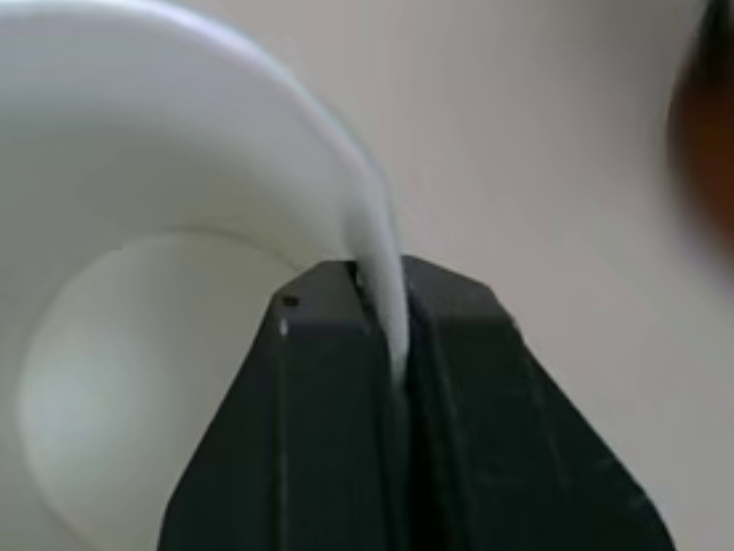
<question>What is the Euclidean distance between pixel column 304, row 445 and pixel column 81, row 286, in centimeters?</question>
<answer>8.8</answer>
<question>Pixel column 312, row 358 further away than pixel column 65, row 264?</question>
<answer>No</answer>
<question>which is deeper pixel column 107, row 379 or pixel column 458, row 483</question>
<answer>pixel column 107, row 379</answer>
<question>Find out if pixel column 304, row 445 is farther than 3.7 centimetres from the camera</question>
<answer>Yes</answer>
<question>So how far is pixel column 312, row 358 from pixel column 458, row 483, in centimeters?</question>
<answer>1.4</answer>
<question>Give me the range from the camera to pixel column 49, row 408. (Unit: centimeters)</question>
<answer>14.6</answer>
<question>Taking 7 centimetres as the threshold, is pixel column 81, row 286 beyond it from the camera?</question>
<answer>Yes</answer>
